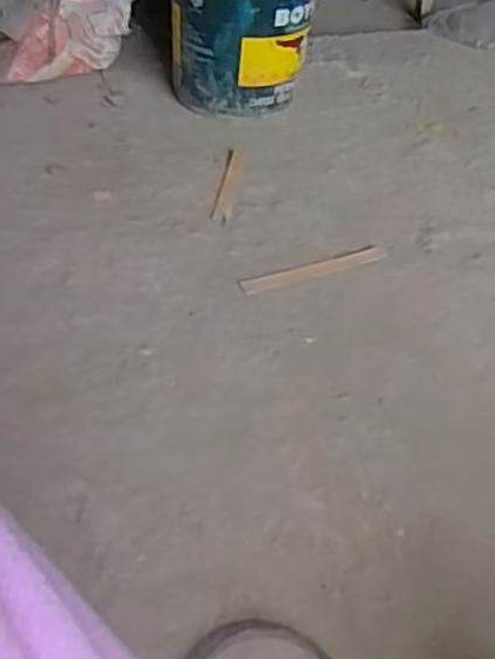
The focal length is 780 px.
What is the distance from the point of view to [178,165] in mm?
1419

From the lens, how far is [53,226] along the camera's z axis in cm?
121.2

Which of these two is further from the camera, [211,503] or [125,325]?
[125,325]

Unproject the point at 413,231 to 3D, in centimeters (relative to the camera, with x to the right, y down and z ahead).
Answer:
(27.3, -16.1, 126.4)

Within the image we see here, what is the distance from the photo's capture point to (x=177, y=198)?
1.317m

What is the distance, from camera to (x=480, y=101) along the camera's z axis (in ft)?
5.664

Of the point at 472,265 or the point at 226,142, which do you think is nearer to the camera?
the point at 472,265

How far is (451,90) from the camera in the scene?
1.769m

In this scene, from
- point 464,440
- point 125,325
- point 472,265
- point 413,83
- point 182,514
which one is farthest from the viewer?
point 413,83

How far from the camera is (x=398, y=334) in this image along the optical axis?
1078 mm

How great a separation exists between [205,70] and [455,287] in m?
0.706

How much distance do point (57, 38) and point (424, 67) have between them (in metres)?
0.890

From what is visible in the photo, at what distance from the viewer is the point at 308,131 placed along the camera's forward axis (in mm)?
1503

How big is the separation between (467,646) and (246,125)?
1.060 meters

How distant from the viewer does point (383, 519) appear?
86.8 centimetres

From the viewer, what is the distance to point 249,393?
0.991 meters

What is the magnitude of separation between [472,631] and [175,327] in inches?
20.23

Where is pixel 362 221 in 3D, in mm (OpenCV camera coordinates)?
(194, -183, 1297)

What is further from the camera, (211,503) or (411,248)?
(411,248)

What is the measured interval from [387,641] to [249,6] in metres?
1.089

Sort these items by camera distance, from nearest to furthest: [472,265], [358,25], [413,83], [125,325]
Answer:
[125,325], [472,265], [413,83], [358,25]

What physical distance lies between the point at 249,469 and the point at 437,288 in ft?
1.406

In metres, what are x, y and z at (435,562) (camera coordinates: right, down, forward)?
(0.195, 0.236, 0.837)
